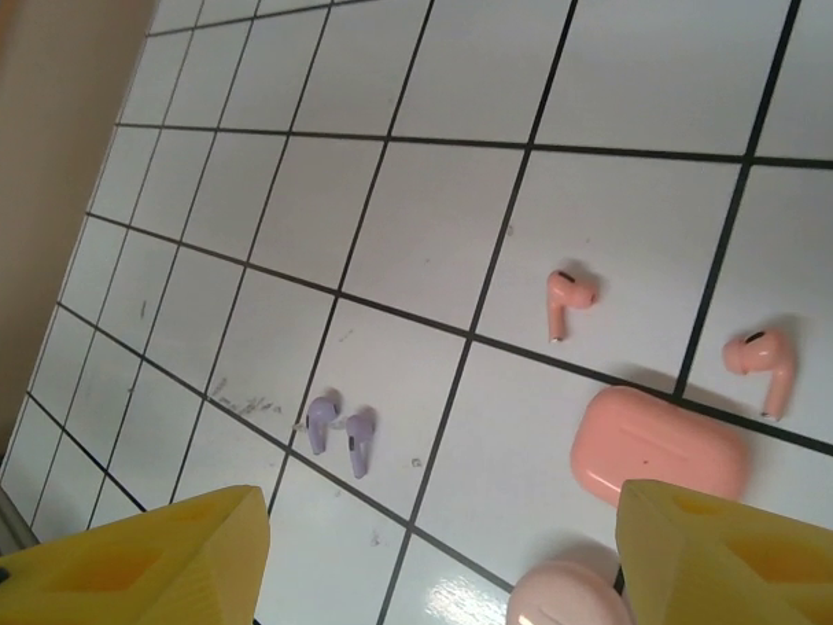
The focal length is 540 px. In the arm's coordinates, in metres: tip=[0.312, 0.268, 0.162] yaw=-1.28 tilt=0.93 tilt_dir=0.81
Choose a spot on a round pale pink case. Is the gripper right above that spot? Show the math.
Round pale pink case: pixel (567, 606)
Where the gripper would land: (655, 490)
Offset right in the picture ≈ -0.033 m
Offset up in the picture ≈ -0.041 m
Picture right, in the arm's axes = (cos(yaw), sin(yaw)) = (cos(-1.28), sin(-1.28)) = (0.287, -0.958)
Picture up, in the arm's axes = (-sin(yaw), cos(yaw)) = (0.958, 0.287)
Move = offset right × picture right + offset up × picture up = -0.033 × (0.287, -0.958) + (-0.041) × (0.958, 0.287) = (-0.049, 0.020) m
New position = tip + move = (0.312, 0.268) + (-0.049, 0.020) = (0.263, 0.288) m
Length of the move = √((-0.049)² + 0.020²) = 0.053 m
Lined up (within 0.02 m)? 0.053 ≥ 0.02, so no
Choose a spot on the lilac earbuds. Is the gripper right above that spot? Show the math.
Lilac earbuds: pixel (358, 444)
Where the gripper would land: (655, 490)
Offset right in the picture ≈ -0.146 m
Offset up in the picture ≈ 0.025 m
Picture right, in the arm's axes = (cos(yaw), sin(yaw)) = (cos(-1.28), sin(-1.28)) = (0.287, -0.958)
Picture up, in the arm's axes = (-sin(yaw), cos(yaw)) = (0.958, 0.287)
Move = offset right × picture right + offset up × picture up = -0.146 × (0.287, -0.958) + 0.025 × (0.958, 0.287) = (-0.018, 0.147) m
New position = tip + move = (0.312, 0.268) + (-0.018, 0.147) = (0.294, 0.415) m
Length of the move = √((-0.018)² + 0.147²) = 0.148 m
Lined up (within 0.02 m)? 0.148 ≥ 0.02, so no
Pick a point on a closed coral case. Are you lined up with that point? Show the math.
Closed coral case: pixel (659, 449)
Where the gripper would land: (655, 490)
Offset right in the picture ≈ 0.007 m
Offset up in the picture ≈ 0.014 m
Picture right, in the arm's axes = (cos(yaw), sin(yaw)) = (cos(-1.28), sin(-1.28)) = (0.287, -0.958)
Picture up, in the arm's axes = (-sin(yaw), cos(yaw)) = (0.958, 0.287)
Move = offset right × picture right + offset up × picture up = 0.007 × (0.287, -0.958) + 0.014 × (0.958, 0.287) = (0.015, -0.003) m
New position = tip + move = (0.312, 0.268) + (0.015, -0.003) = (0.327, 0.265) m
Length of the move = √(0.015² + (-0.003)²) = 0.015 m
Lined up (within 0.02 m)? 0.015 < 0.02, so yes
